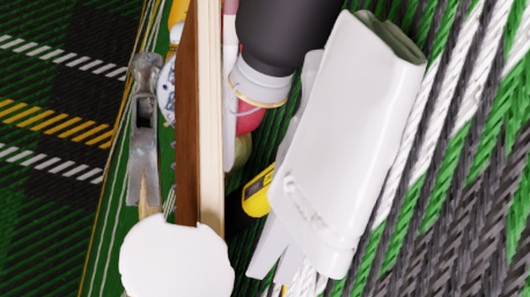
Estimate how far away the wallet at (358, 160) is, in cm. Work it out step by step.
Edge pixels: (392, 22), (303, 257)
Actual size: about 12.2 cm
Size in pixels = sqrt((392 - 303)^2 + (257 - 22)^2) = 251 px
Focal length: about 1060 px
Distance from the camera = focal length * actual size / size in pixels = 1060 * 12.2 / 251 = 51.5 cm
